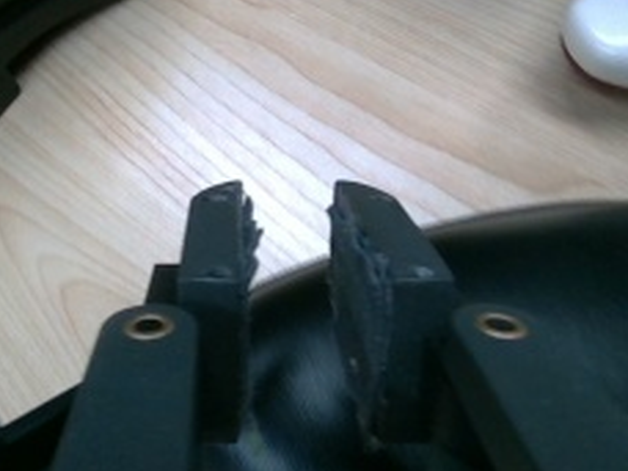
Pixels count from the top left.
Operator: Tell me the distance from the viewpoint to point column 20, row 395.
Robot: 7.0 inches
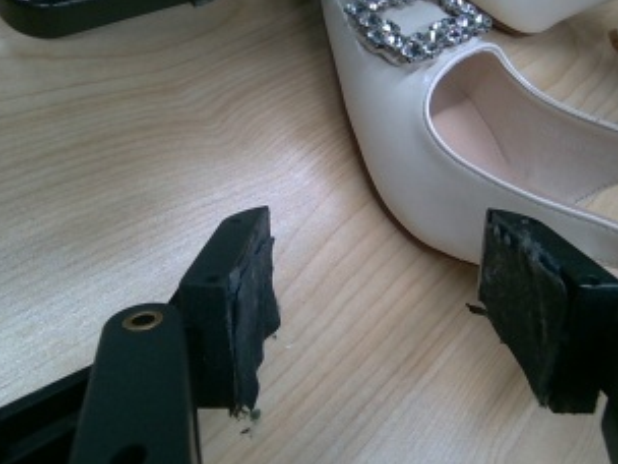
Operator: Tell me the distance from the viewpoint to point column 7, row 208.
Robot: 5.2 inches
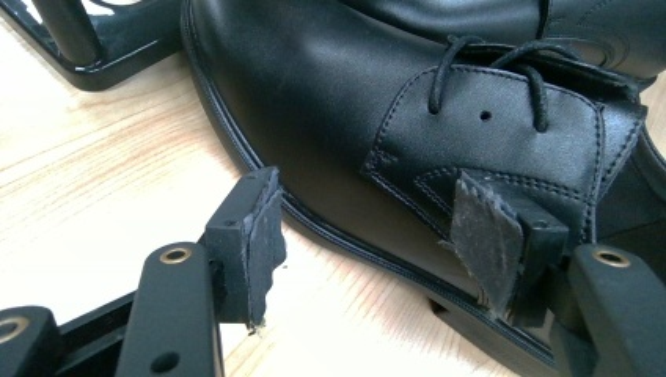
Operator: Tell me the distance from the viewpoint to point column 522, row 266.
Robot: 2.8 inches
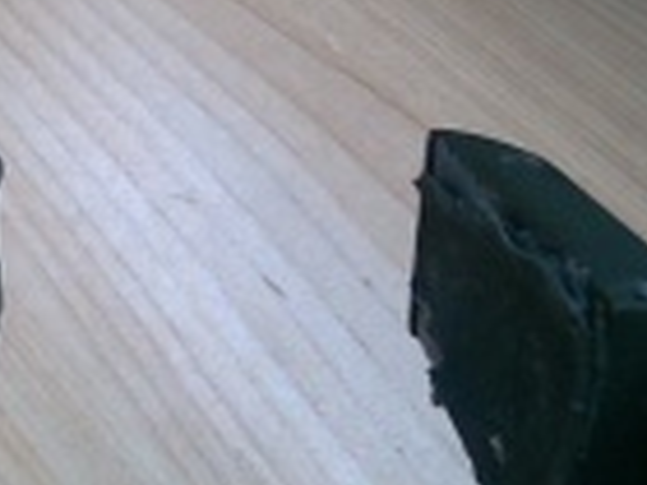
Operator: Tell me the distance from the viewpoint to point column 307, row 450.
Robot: 7.1 inches
